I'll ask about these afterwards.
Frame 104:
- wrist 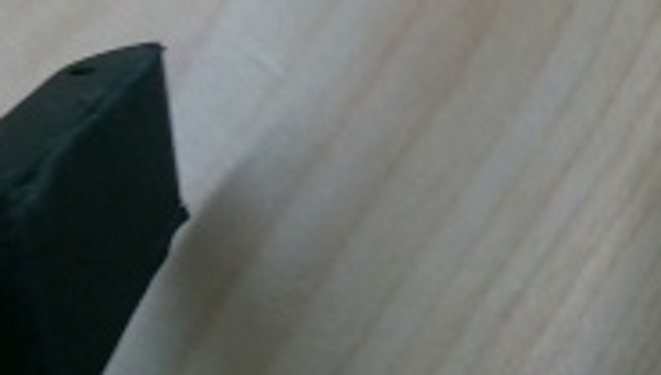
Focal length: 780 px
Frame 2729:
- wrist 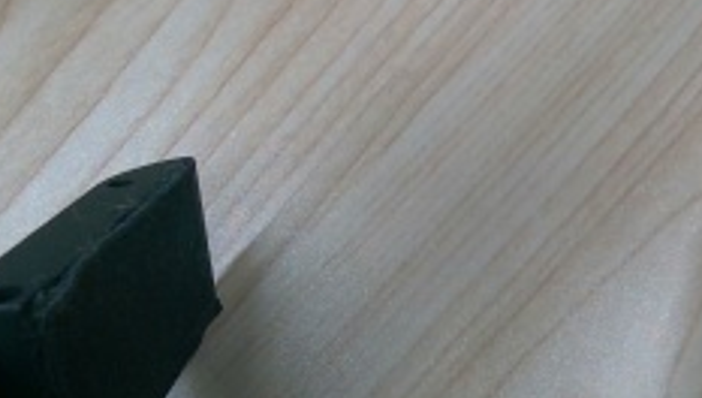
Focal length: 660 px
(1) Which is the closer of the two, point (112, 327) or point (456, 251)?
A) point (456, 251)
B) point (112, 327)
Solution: B
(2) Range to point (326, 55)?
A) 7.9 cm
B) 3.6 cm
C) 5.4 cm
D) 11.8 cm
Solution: D
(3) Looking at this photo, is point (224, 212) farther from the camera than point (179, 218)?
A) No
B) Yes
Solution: B
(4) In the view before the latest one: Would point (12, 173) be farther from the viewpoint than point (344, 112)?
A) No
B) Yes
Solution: A
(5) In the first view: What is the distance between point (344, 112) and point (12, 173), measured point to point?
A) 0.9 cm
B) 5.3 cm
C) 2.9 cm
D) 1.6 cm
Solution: B
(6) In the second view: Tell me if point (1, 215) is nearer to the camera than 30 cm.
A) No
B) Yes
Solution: B
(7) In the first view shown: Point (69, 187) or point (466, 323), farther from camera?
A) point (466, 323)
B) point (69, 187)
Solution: A
